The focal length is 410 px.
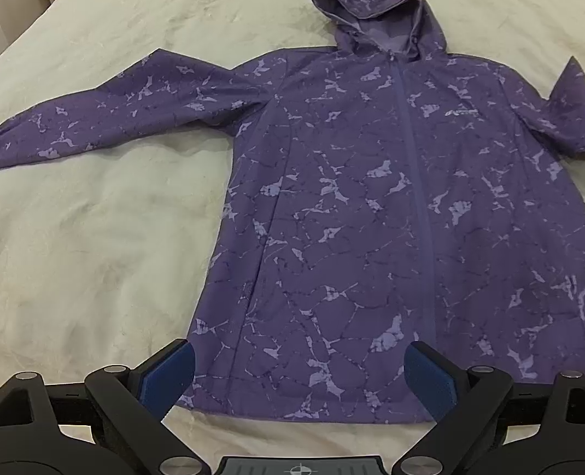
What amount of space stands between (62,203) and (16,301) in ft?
0.37

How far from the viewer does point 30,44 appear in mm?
633

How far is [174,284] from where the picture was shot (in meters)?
0.31

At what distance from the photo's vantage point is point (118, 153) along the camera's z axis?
0.41 m

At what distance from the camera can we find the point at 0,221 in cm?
36.4

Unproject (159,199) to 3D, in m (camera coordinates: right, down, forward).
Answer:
(-0.124, -0.036, 0.365)

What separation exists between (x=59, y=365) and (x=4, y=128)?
378 mm

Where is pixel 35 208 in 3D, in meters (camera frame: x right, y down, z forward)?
(-0.273, -0.034, 0.369)

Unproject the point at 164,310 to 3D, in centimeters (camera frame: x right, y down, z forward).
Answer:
(-9.9, 5.5, 29.9)

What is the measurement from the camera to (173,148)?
15.82 inches

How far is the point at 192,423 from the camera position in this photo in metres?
0.25

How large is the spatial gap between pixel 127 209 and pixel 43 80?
0.38 metres

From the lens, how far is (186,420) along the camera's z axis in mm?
251

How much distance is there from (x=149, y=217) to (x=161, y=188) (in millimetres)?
35

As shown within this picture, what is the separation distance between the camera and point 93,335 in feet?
0.96

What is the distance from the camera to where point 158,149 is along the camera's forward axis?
1.320 feet
